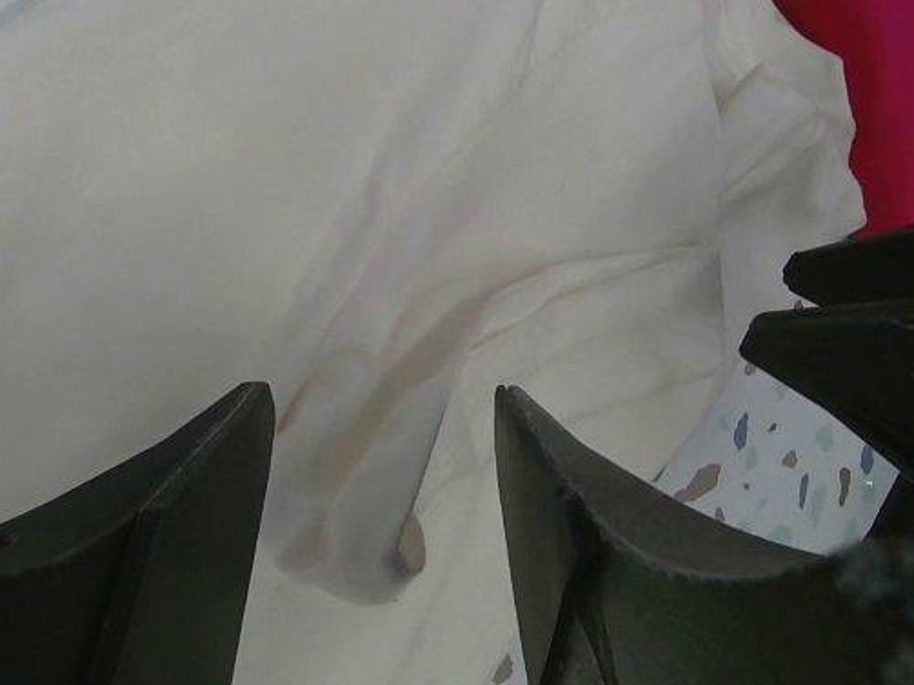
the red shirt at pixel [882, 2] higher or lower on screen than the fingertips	higher
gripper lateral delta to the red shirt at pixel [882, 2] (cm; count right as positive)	19.3
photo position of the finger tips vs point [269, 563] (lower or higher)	higher
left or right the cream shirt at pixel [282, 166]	left
